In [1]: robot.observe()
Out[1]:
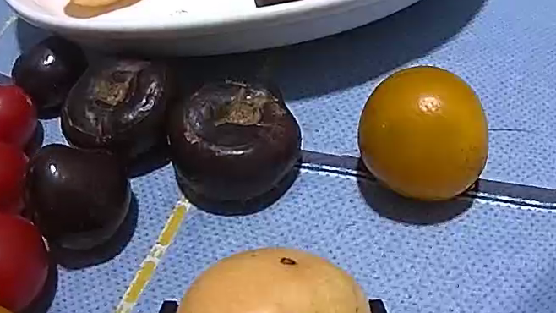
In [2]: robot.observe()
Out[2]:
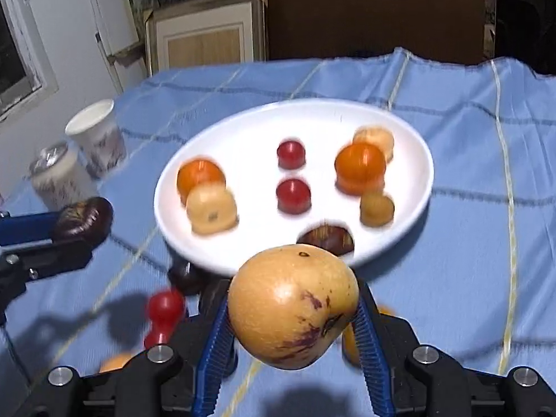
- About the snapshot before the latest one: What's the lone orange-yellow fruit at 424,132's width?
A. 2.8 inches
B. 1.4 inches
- B.
